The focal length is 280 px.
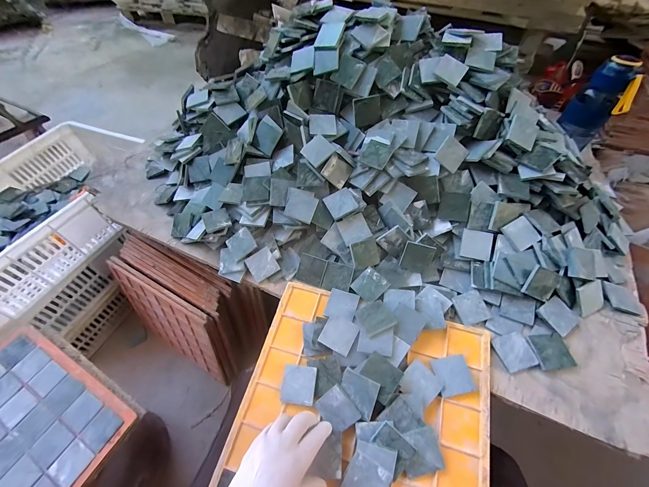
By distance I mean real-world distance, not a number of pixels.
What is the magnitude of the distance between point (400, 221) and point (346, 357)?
242mm

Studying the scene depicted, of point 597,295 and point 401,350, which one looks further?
point 597,295

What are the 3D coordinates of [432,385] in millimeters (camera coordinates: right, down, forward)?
(150, 196, 388)

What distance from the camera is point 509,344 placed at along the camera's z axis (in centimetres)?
42.3

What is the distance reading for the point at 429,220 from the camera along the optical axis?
50.6 centimetres

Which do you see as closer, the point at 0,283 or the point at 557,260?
the point at 557,260

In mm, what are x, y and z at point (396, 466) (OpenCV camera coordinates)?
(88, 273, 343)

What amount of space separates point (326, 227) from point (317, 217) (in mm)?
25

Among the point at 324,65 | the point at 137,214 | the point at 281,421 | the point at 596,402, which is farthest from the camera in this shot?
the point at 137,214

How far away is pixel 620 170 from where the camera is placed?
0.738 metres

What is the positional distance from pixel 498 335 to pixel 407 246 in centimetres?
19.2

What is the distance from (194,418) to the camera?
0.856 m

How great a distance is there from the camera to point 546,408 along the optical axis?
0.378 m

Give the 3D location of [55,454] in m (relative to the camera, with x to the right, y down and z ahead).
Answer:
(-0.428, 0.337, 0.447)

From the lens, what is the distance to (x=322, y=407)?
0.388 meters

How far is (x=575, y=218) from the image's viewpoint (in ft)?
1.622

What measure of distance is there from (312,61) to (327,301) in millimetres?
450

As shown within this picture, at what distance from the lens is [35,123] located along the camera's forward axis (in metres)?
1.265

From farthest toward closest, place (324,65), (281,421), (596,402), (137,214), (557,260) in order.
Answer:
(137,214) → (324,65) → (557,260) → (596,402) → (281,421)

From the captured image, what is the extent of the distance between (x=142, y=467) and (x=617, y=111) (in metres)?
1.254

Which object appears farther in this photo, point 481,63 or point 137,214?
point 137,214

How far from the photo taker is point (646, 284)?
70.5 cm

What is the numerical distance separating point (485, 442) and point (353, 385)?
0.180 m
